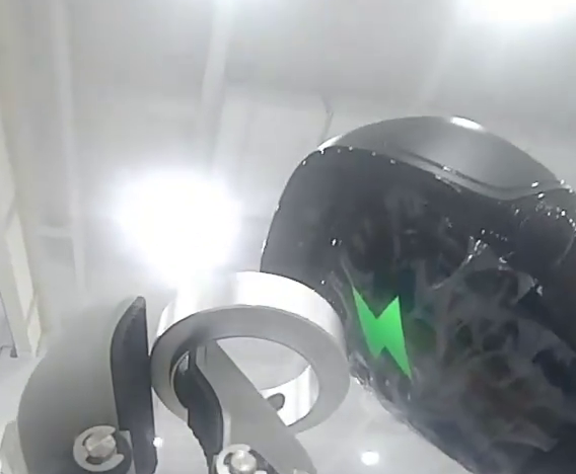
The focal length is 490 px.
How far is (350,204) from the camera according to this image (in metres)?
0.297

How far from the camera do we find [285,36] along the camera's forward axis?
11.853ft

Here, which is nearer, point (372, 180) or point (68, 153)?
point (372, 180)

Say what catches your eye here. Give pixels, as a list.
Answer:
- silver metal ring [246,322]

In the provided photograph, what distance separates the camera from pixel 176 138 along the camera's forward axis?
12.808ft

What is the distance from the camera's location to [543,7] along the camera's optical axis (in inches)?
144.04

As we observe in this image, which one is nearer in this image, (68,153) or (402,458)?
(68,153)

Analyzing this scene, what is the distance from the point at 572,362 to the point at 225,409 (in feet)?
0.665

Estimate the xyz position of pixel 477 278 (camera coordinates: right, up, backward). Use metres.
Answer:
(0.091, -0.021, -0.262)

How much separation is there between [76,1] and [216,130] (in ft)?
4.188

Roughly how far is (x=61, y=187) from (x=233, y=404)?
4.281 meters

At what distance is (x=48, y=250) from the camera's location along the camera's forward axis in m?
4.229

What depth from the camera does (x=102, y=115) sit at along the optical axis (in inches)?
144.77

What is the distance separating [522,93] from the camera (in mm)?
4019

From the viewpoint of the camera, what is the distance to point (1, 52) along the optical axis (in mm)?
3313

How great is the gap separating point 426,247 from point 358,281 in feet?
0.136

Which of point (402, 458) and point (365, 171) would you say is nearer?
point (365, 171)

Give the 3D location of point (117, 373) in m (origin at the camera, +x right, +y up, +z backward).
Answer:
(-0.038, -0.030, -0.102)
